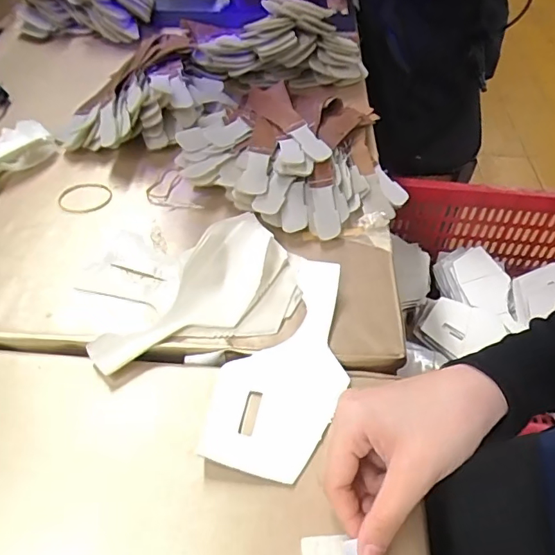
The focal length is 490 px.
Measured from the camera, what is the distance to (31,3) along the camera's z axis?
70.5cm

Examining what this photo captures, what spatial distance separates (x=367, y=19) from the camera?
2.663 ft

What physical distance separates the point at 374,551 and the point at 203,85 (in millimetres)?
535

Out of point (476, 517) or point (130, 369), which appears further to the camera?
point (476, 517)

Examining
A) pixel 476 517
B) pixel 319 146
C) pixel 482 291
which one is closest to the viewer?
pixel 476 517

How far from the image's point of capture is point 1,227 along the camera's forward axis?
458 millimetres

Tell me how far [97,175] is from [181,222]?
118 mm

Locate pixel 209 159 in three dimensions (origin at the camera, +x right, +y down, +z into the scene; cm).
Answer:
(-6.8, -11.8, 49.2)

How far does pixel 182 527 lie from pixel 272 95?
432 millimetres

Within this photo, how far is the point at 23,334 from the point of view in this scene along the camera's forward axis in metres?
0.39

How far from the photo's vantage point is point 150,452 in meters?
0.34

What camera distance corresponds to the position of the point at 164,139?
536mm

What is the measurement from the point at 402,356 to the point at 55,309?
280 mm

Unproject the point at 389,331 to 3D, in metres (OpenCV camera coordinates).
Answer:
(0.092, 0.044, 0.404)

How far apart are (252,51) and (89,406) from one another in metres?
0.45

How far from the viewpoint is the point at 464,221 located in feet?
2.73

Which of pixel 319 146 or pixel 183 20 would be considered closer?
pixel 319 146

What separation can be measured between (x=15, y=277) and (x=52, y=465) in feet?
0.55

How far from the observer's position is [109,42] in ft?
2.35

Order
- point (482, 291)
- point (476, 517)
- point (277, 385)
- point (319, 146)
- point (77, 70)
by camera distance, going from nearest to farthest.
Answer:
point (277, 385) → point (476, 517) → point (319, 146) → point (77, 70) → point (482, 291)

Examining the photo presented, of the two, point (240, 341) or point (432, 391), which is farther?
point (240, 341)

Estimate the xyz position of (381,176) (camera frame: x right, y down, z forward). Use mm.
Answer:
(109, -106, 514)

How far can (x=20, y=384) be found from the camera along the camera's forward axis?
36.8cm
